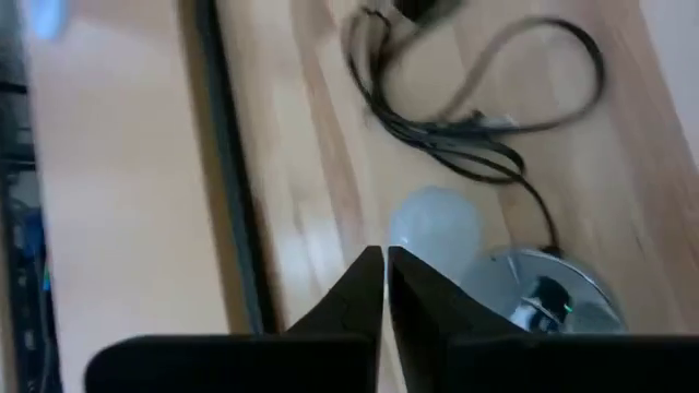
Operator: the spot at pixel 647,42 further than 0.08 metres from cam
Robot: Yes
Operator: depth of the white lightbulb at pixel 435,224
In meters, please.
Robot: 0.247
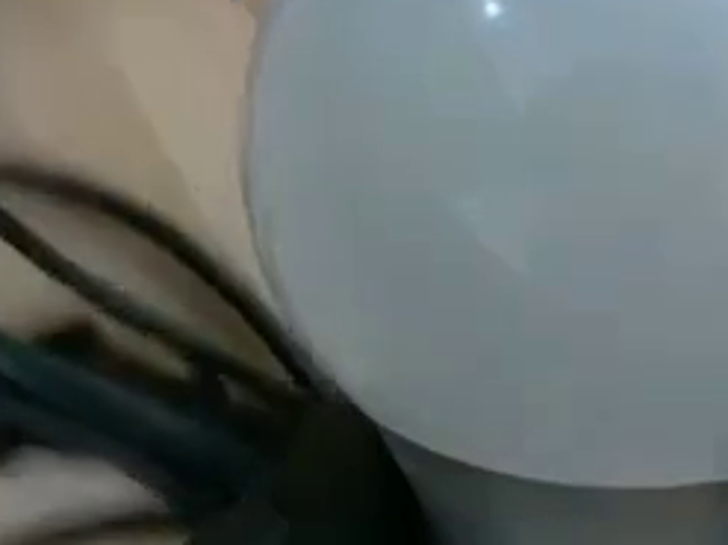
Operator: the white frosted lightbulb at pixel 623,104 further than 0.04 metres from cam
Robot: Yes
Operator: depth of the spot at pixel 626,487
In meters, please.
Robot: 0.060
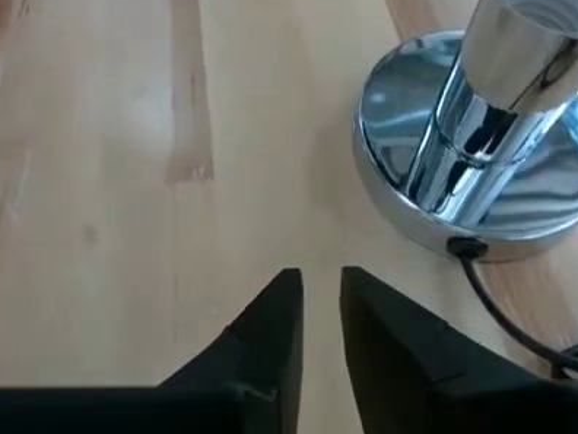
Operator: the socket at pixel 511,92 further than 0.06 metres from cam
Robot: Yes
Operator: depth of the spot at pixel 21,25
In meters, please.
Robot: 0.224
